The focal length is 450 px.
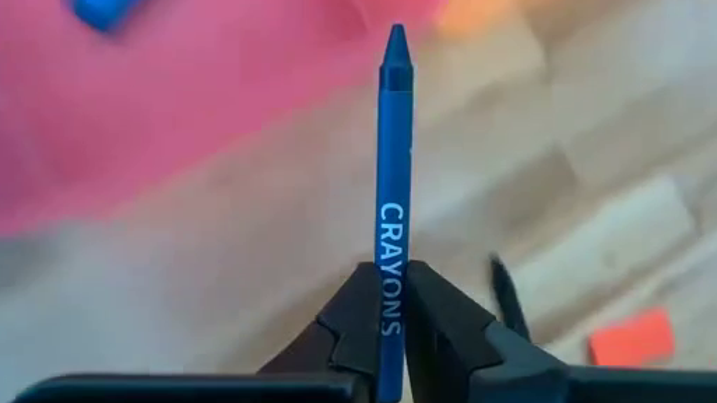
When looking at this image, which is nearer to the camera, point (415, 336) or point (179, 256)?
point (415, 336)

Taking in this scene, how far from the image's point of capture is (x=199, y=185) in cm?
21.0

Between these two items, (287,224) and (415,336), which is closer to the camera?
(415,336)

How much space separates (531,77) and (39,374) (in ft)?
0.91

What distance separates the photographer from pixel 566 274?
9.34 inches

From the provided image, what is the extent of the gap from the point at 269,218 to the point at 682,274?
226 millimetres

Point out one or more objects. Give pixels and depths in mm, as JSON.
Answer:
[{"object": "blue wax crayon", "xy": [392, 191], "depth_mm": 95}, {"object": "pink bin", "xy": [113, 105], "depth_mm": 207}, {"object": "red eraser block", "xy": [631, 339], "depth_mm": 239}]

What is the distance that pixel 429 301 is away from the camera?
82 millimetres

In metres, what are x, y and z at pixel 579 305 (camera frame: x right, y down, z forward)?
(0.116, 0.055, 0.237)

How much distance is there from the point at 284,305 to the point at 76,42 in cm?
15.5

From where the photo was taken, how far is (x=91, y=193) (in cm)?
20.2

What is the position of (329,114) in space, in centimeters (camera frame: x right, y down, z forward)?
(-1.4, -4.3, 22.3)

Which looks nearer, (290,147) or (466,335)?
(466,335)

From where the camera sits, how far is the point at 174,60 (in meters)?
0.21

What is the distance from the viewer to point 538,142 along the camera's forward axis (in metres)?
0.24

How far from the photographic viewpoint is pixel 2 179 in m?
0.20

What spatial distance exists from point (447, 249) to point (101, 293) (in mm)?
163

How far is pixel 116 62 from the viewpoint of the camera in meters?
0.21
